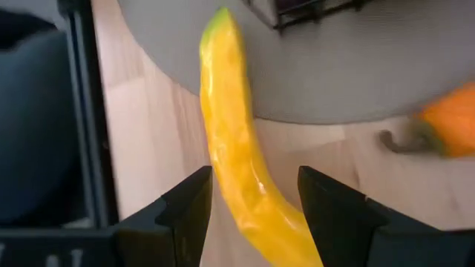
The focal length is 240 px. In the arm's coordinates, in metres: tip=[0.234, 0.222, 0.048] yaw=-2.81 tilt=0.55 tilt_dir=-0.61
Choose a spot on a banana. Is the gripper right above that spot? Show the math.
Banana: pixel (237, 170)
Going straight down, the gripper lands at: (281, 165)
Offset right in the image: about -0.020 m
Offset up in the image: about -0.003 m
Image right, in the arm's axes = (cos(yaw), sin(yaw)) = (cos(-2.81), sin(-2.81)) = (-0.946, -0.326)
Image up, in the arm's axes = (-sin(yaw), cos(yaw)) = (0.326, -0.946)
Move = offset right * image right + offset up * image up = -0.020 * (-0.946, -0.326) + (-0.003) * (0.326, -0.946) = (0.018, 0.009) m
Goal = tip + move = (0.234, 0.222) + (0.018, 0.009) = (0.252, 0.231) m
Length of the move = sqrt(0.018^2 + 0.009^2) = 0.02012 m
Lined up (within 0.02 m)? 0.02012 >= 0.02, so no
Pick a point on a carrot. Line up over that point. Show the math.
Carrot: pixel (449, 122)
Going straight down, the gripper lands at: (281, 165)
Offset right in the image: about 0.087 m
Offset up in the image: about 0.024 m
Image right, in the arm's axes = (cos(yaw), sin(yaw)) = (cos(-2.81), sin(-2.81)) = (-0.946, -0.326)
Image up, in the arm's axes = (-sin(yaw), cos(yaw)) = (0.326, -0.946)
Move = offset right * image right + offset up * image up = 0.087 * (-0.946, -0.326) + 0.024 * (0.326, -0.946) = (-0.074, -0.051) m
Goal = tip + move = (0.234, 0.222) + (-0.074, -0.051) = (0.160, 0.171) m
Length of the move = sqrt((-0.074)^2 + (-0.051)^2) = 0.090 m
Lined up before the move (within 0.02 m)? 0.090 >= 0.02, so no
